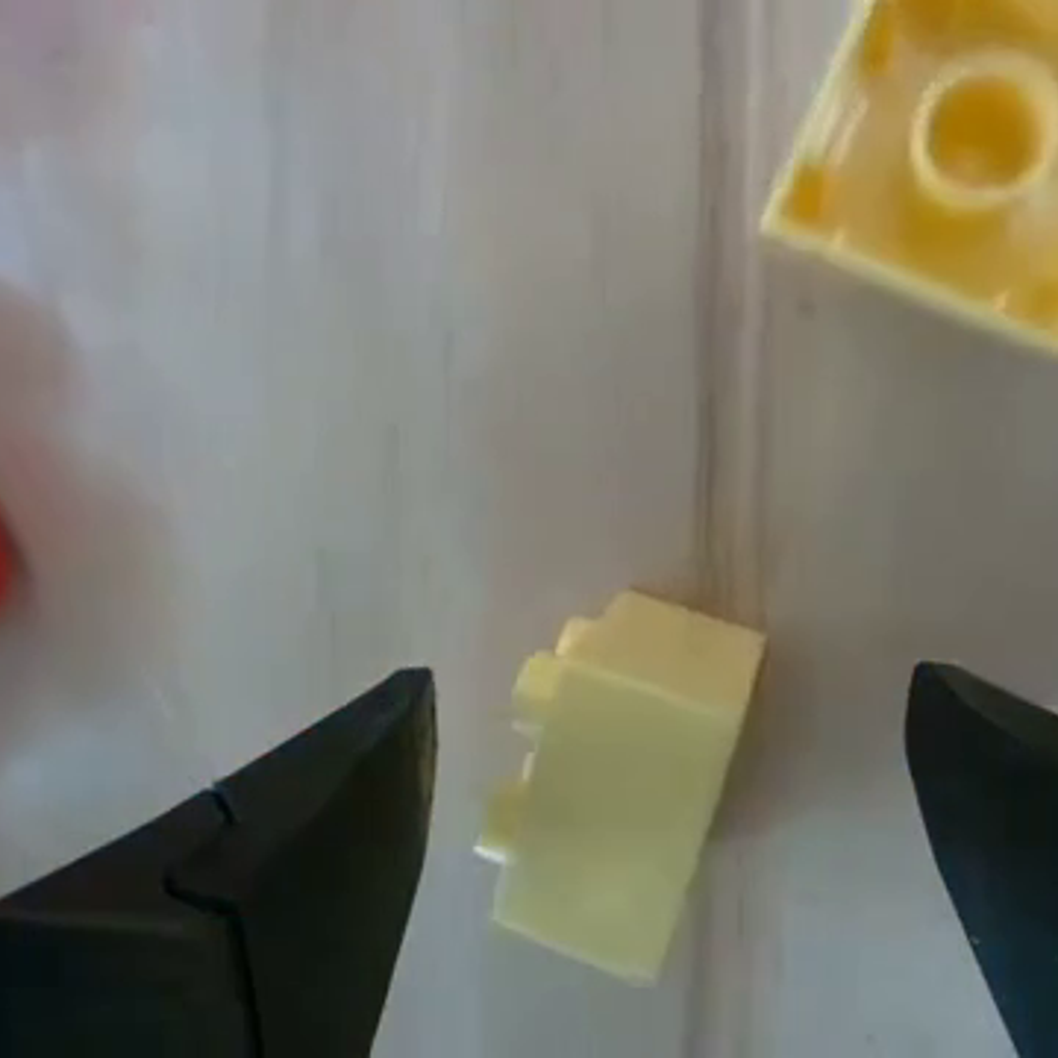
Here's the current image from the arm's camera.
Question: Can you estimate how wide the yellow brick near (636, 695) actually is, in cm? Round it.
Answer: Approx. 2cm

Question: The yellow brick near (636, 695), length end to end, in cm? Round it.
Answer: Approx. 4cm

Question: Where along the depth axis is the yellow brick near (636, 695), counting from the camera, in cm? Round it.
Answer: Approx. 10cm

